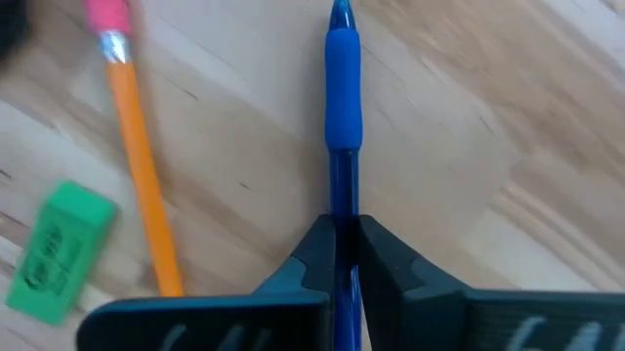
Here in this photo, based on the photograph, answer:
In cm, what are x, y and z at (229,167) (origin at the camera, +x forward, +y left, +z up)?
(10.0, 2.8, 0.3)

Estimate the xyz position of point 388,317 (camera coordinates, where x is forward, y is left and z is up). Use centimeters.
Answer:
(6.7, -1.5, -3.0)

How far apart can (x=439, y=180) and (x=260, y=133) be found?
60 millimetres

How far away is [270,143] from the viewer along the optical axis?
0.099 m

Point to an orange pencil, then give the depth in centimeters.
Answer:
(142,171), 9.4 centimeters

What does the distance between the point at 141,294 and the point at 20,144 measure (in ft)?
0.199

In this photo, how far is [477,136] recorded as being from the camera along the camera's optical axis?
0.329ft

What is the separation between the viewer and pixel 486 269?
111 mm

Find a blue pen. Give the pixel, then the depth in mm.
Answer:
(344, 107), 87 mm

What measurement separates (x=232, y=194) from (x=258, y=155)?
0.051 feet

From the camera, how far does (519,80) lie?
0.097 m

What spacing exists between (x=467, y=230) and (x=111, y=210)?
0.117m

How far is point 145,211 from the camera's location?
0.318 ft

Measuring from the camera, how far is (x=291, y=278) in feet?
0.210

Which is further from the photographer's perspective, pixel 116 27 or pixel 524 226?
pixel 524 226

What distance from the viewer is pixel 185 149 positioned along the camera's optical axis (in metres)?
0.098

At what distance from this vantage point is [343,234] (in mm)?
96
